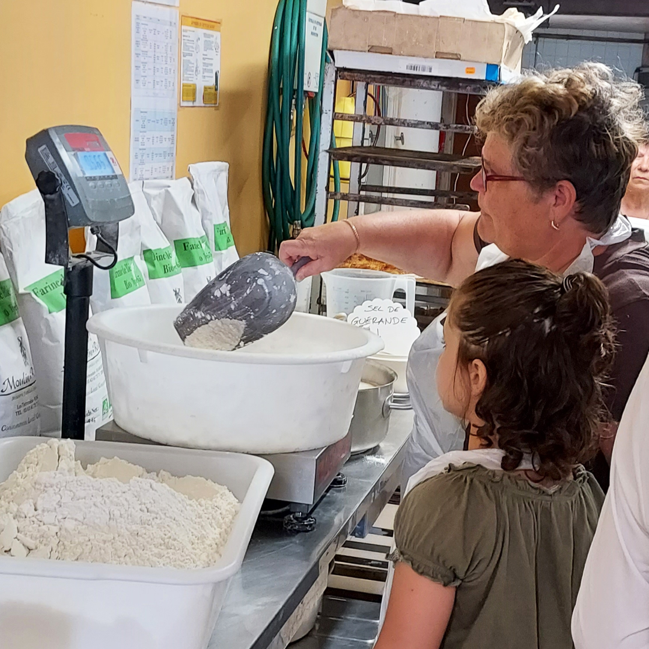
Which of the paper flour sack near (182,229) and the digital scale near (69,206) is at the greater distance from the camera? paper flour sack
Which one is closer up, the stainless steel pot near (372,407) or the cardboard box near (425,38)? stainless steel pot
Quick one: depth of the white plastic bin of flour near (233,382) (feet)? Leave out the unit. 6.9
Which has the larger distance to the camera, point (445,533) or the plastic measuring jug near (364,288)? plastic measuring jug near (364,288)
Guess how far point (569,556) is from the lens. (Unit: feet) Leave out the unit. 6.7
